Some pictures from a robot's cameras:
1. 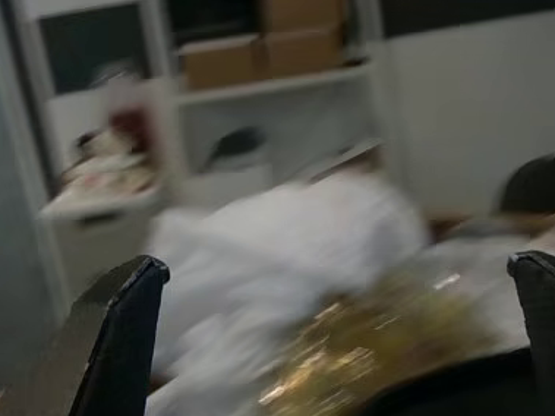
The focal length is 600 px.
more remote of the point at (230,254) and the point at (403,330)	the point at (230,254)
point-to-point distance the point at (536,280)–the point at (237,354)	0.206m
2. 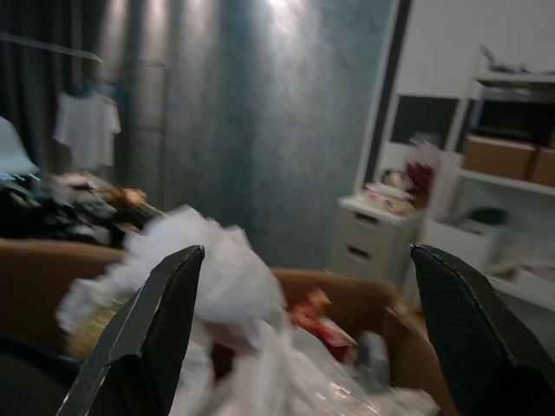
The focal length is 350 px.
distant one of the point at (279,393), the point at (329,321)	the point at (329,321)
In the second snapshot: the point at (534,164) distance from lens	1.127m
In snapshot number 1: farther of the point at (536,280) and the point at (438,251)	the point at (438,251)
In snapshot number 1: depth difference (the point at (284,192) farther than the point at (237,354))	0.051m
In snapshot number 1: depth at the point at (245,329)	0.294m
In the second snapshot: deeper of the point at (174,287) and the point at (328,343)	the point at (328,343)
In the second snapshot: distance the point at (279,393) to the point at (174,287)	0.169m
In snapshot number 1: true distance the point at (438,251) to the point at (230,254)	0.113m
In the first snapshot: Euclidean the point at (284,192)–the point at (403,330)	0.106m
